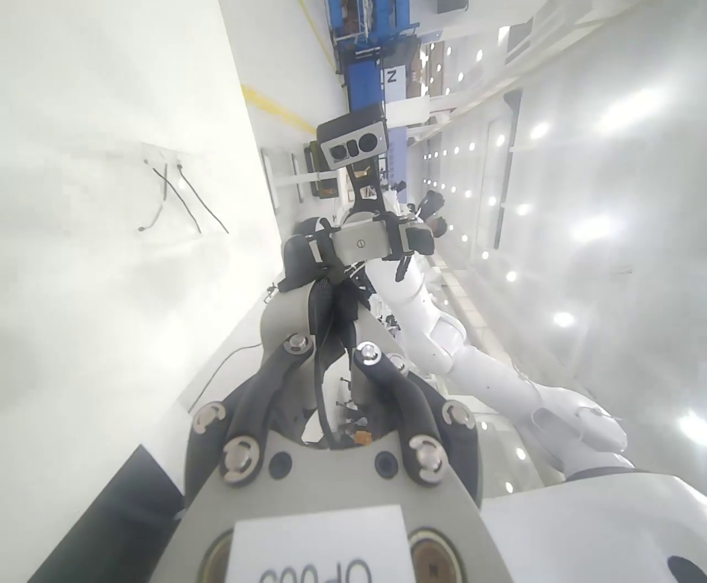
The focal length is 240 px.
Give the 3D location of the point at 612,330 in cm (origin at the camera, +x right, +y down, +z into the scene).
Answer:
(391.1, 59.2, 353.8)

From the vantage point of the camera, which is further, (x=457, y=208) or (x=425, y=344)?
(x=457, y=208)

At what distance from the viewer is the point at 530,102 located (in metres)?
4.286

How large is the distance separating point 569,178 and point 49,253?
5.528 meters

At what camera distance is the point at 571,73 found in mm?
3654

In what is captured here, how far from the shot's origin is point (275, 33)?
7.548 ft

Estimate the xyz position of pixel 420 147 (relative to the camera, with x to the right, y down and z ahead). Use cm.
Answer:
(193.7, -342.9, 592.3)

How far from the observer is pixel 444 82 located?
5261mm

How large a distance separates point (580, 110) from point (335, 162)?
547.9 centimetres

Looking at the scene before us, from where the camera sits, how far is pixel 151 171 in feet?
0.899

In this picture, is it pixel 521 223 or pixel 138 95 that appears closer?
pixel 138 95

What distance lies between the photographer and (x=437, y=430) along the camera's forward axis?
71mm

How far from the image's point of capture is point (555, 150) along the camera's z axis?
13.084 feet

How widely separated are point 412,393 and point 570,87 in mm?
5865

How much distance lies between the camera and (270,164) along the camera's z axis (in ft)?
6.778

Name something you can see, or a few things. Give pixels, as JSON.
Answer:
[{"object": "zip ties", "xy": [180, 200]}]

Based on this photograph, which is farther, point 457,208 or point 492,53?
point 457,208

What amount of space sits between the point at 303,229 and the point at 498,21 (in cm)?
503.9
